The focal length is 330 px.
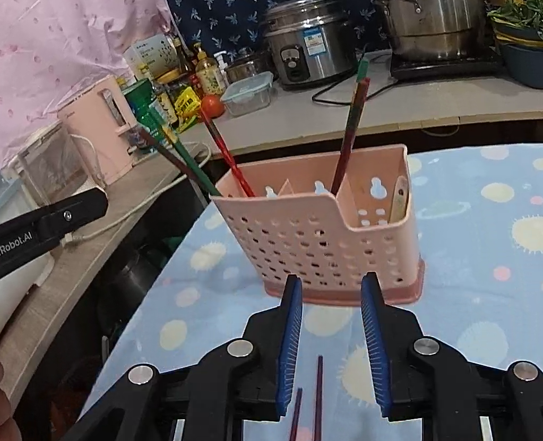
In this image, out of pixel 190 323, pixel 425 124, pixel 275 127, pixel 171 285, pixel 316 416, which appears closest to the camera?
pixel 316 416

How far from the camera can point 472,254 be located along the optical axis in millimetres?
307

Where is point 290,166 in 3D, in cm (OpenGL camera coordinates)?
(1.8, 5.4, -32.7)

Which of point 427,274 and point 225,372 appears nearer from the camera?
point 225,372

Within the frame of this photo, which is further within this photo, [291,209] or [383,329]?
[291,209]

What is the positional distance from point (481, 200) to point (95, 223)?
0.686 metres

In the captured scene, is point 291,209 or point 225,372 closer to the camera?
point 225,372

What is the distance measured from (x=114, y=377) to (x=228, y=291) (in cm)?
20.6

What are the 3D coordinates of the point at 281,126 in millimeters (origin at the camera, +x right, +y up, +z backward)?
(18, 211, -720)

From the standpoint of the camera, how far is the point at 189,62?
1.085 m

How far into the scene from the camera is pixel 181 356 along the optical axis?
364mm

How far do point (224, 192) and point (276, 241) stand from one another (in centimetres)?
7.7

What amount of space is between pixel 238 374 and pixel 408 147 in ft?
1.980

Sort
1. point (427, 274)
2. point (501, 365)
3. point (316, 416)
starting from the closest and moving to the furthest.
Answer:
point (501, 365), point (316, 416), point (427, 274)

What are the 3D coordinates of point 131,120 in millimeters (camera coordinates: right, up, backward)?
(-361, 243, -752)

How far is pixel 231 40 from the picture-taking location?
1.161 metres

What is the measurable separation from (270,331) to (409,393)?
0.042 metres

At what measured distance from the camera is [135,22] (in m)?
0.993

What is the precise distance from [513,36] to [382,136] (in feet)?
1.189

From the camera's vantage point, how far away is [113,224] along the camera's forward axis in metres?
0.560

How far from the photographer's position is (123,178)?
773mm

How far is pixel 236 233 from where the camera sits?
13.56 inches

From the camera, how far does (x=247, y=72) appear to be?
1049mm
